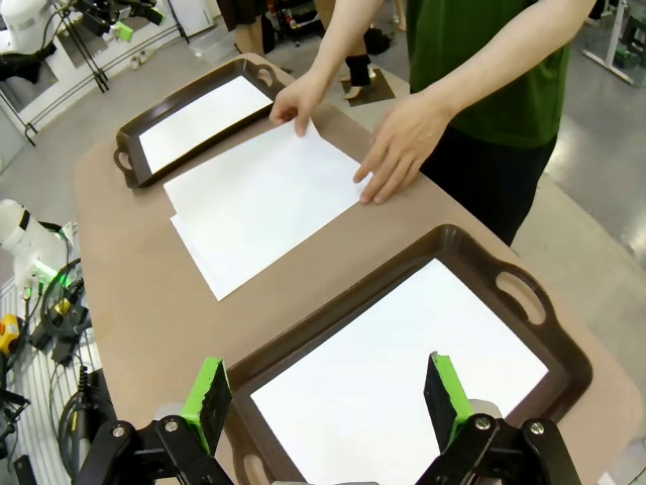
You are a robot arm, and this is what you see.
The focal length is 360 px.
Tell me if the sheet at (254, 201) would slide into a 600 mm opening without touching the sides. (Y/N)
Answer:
Y
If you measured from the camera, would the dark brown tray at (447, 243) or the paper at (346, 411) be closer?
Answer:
the paper
